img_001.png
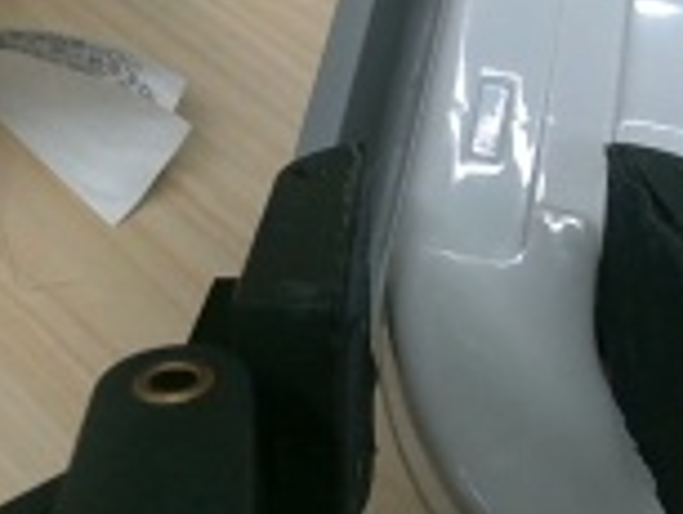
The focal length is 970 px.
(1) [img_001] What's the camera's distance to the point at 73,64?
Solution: 24.8 cm.
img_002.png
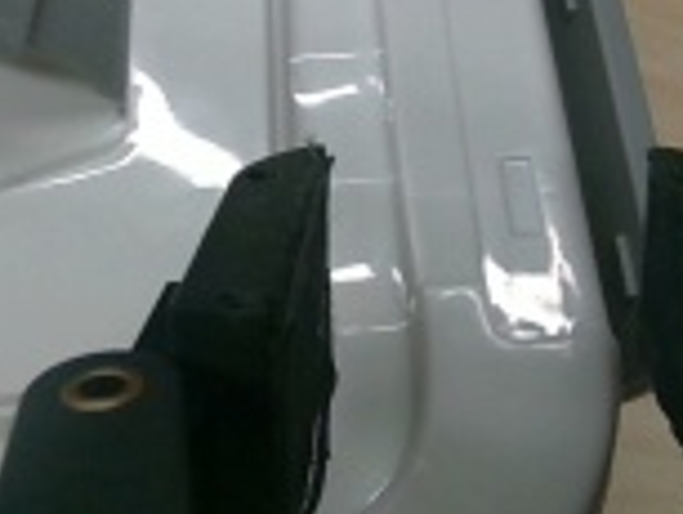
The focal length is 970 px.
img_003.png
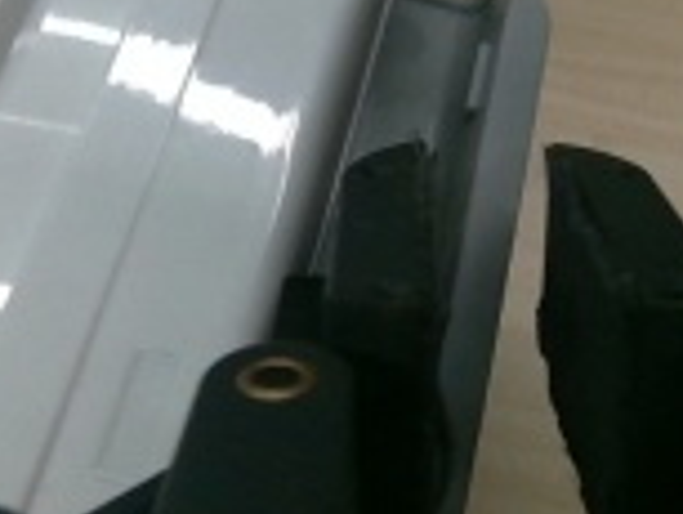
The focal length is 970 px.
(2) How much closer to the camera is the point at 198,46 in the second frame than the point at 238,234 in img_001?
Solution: 6.9 cm.
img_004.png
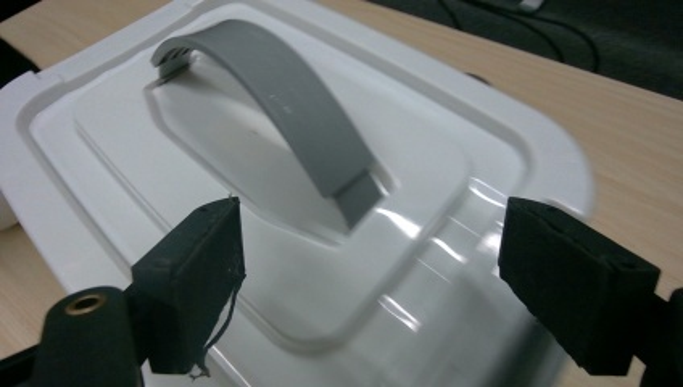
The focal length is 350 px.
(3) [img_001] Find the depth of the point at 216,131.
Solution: 27.2 cm.
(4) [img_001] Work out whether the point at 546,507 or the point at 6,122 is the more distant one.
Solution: The point at 6,122.
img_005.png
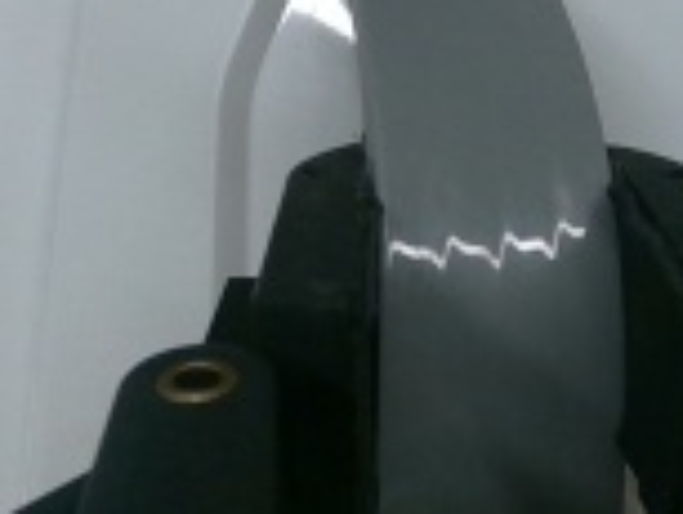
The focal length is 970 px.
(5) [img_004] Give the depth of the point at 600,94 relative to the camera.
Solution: 32.9 cm.
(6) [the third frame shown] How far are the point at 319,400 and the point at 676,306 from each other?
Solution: 2.9 cm.
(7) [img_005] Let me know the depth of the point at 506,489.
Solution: 8.8 cm.
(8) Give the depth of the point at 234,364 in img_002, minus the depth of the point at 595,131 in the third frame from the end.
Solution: -16.1 cm.
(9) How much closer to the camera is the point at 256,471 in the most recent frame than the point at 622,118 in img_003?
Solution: 17.1 cm.
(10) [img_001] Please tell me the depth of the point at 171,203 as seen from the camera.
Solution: 26.3 cm.
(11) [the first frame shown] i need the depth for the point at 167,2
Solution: 29.0 cm.
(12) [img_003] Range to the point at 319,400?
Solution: 7.0 cm.
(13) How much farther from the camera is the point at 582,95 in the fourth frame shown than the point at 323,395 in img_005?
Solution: 25.1 cm.
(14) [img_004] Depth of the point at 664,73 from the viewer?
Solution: 122.2 cm.
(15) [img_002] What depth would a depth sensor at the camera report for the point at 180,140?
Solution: 18.3 cm.
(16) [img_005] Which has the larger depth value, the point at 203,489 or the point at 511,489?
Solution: The point at 511,489.
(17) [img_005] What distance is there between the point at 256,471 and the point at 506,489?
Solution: 3.3 cm.
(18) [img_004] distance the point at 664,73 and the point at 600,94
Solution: 130.6 cm.
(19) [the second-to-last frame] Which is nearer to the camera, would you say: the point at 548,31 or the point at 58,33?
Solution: The point at 58,33.
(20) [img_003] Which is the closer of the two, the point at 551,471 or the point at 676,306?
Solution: The point at 676,306.
